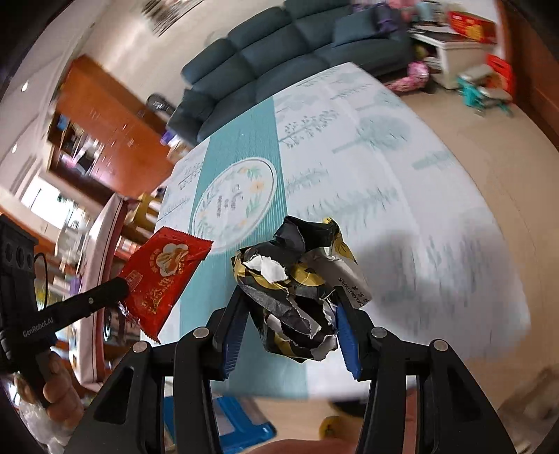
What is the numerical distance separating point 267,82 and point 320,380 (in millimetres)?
1812

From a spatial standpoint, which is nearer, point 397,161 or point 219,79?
point 397,161

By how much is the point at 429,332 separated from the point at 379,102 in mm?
348

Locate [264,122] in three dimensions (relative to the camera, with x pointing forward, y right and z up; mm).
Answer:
(434, -56, 269)

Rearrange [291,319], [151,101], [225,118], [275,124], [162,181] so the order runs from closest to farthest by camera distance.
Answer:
[291,319] < [275,124] < [225,118] < [151,101] < [162,181]

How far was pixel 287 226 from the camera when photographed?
0.375ft

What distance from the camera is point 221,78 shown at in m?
1.51

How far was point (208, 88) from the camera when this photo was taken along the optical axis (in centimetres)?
156.0

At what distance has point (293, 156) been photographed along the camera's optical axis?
0.33 m

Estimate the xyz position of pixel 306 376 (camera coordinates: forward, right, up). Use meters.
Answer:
(0.181, 0.018, -0.135)

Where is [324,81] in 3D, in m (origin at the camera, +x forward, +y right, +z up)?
(0.403, 0.085, 0.377)

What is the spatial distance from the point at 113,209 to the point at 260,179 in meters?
1.20

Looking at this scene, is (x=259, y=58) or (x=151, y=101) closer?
(x=259, y=58)

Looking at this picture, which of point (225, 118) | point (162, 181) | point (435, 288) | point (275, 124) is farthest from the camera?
point (162, 181)

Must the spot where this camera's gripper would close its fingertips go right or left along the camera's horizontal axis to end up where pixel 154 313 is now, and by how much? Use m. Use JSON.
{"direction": "left", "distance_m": 0.104}

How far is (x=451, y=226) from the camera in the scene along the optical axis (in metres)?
0.17

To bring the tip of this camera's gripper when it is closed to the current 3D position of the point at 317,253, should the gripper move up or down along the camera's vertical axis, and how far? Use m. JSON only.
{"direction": "up", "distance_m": 0.030}

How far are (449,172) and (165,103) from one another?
9.090 ft

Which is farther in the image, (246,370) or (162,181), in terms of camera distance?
(162,181)

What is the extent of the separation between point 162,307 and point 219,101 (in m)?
2.15

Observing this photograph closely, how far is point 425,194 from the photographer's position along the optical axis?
7.76 inches

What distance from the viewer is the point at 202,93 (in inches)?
61.44

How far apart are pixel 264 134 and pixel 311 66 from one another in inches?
49.74

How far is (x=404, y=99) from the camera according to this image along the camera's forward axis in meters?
1.10

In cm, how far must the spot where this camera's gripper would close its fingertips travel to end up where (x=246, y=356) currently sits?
14.4

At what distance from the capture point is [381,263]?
19.5 centimetres

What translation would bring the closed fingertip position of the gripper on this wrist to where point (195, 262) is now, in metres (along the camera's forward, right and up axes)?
(0.034, -0.078, 0.019)
